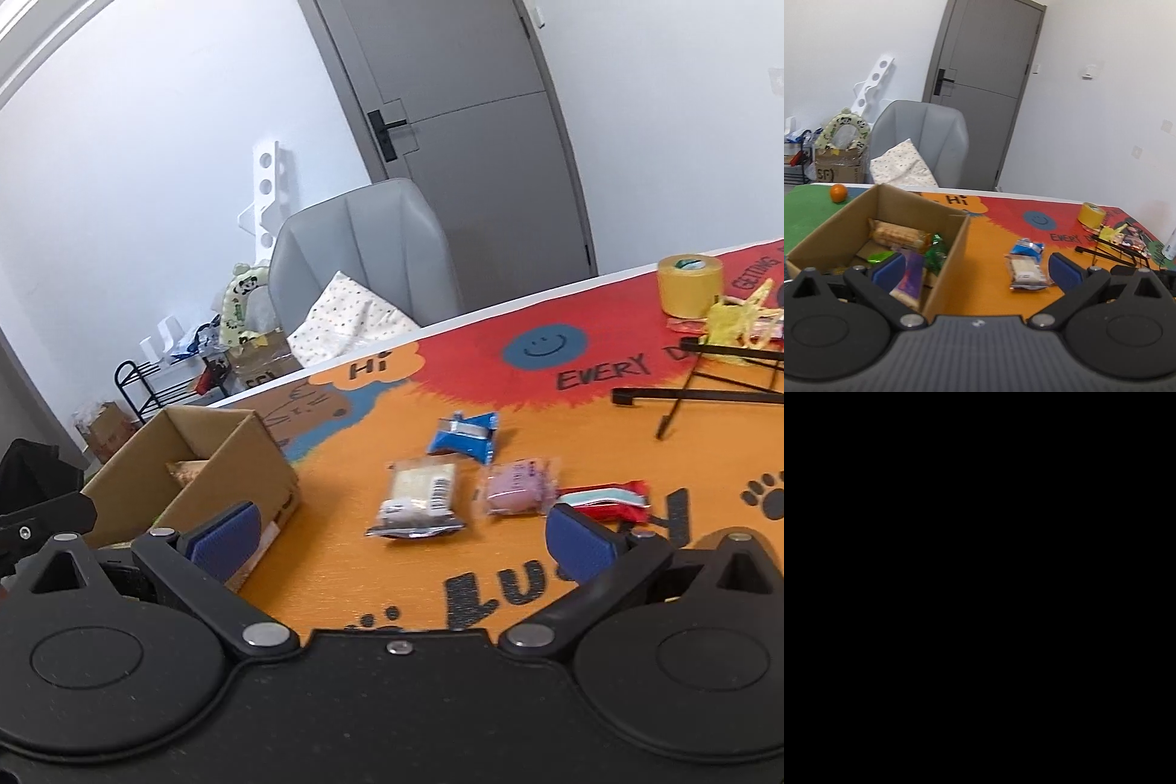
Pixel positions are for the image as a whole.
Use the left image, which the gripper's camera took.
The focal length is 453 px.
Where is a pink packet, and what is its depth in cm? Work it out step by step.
Pixel: (516, 491)
Endpoints: (480, 489), (558, 486)
Size in the image = √((558 − 480)² + (489 − 486)²) = 78 px
Actual size ≈ 5.5 cm
Depth = focal length × actual size / size in the image = 453 × 5.5 / 78 = 31.9 cm
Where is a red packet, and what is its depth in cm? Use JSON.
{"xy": [605, 503], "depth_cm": 26.8}
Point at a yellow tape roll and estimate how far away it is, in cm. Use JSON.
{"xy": [689, 287], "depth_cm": 39.9}
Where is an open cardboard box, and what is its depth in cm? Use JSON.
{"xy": [242, 459], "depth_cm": 33.8}
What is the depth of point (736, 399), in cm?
30.1
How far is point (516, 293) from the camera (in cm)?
207.7
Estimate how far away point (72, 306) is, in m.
2.082
